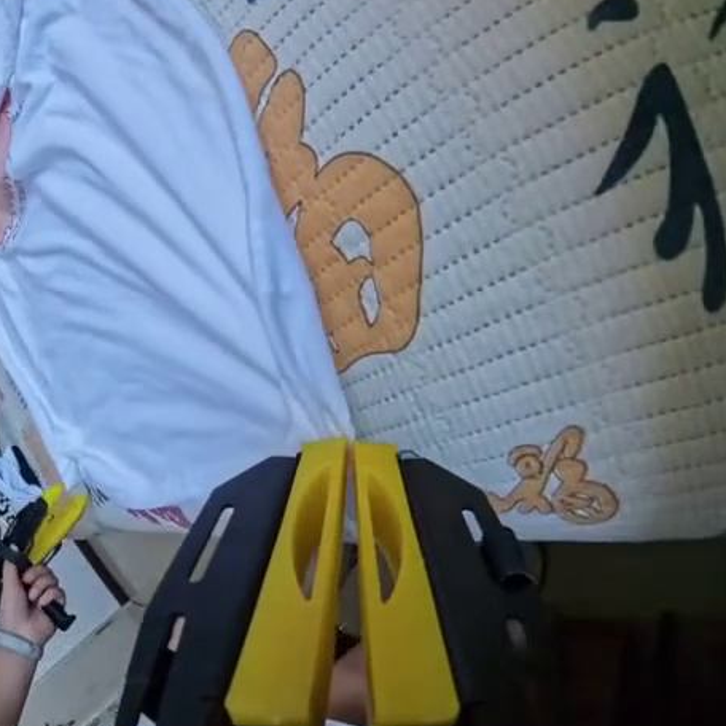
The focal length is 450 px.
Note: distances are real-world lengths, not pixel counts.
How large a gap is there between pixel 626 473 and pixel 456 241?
11.0cm

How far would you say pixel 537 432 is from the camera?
0.551 feet

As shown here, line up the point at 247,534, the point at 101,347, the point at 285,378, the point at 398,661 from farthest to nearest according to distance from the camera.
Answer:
the point at 101,347 > the point at 285,378 > the point at 247,534 > the point at 398,661

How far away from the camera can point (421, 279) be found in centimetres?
17.3

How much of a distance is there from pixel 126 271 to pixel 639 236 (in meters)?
0.273

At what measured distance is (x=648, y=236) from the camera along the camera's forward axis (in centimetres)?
12.5

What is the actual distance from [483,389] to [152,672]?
0.492 feet

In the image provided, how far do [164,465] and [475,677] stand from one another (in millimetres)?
339

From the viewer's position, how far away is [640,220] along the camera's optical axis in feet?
0.408

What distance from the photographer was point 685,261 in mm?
121

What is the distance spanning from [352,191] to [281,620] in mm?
155

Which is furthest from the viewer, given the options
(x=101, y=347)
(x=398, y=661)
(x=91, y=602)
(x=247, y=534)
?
(x=91, y=602)

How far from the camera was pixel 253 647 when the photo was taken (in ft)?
0.197

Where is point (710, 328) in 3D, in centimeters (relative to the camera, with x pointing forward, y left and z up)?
(12.2, -11.3, 1.7)

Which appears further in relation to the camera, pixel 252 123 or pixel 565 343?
pixel 252 123

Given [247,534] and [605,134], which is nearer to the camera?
[247,534]

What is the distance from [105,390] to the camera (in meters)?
0.350

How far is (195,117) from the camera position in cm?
19.7

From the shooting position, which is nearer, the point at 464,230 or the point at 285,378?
the point at 464,230

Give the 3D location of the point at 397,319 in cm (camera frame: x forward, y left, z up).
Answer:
(18.4, -1.4, 1.8)

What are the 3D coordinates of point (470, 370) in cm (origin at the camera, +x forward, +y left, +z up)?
(17.5, -4.2, -0.2)

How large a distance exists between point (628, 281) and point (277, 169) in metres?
0.145

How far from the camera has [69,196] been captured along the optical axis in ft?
0.870
